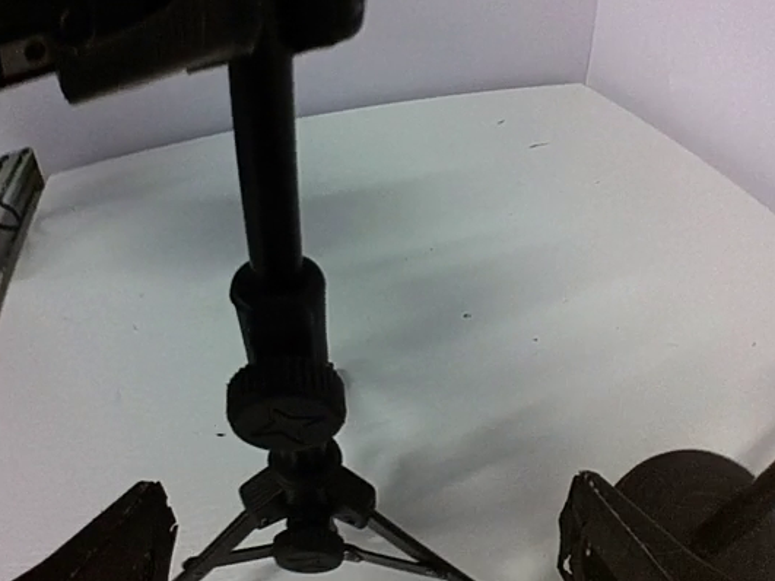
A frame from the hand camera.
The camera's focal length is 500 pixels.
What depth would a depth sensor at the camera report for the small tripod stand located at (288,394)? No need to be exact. Around 9 cm
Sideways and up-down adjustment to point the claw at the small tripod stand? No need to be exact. 1 cm to the left / 2 cm up
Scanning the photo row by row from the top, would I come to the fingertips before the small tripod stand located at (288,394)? No
